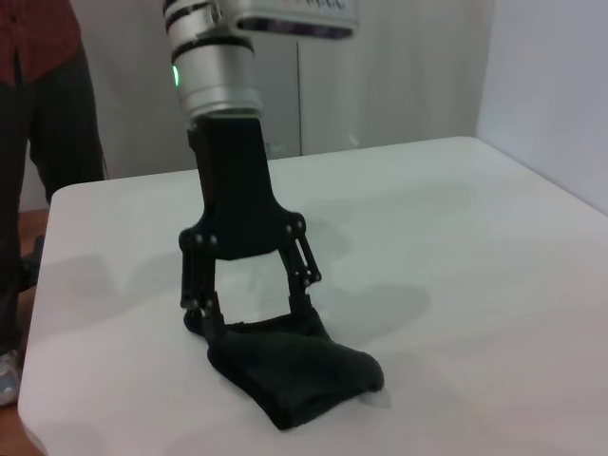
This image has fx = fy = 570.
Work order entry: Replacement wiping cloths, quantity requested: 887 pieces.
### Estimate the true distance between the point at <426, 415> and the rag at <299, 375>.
Approximately 0.090 meters.

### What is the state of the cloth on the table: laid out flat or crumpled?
Crumpled

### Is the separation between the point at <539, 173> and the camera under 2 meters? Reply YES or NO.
YES.

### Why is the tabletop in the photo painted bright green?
The tabletop is not bright green; it is white.

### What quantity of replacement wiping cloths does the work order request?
887 pieces

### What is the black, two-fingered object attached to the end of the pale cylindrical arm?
It is a robotic gripper.

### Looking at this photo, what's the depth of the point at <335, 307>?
Approximately 0.500 meters.

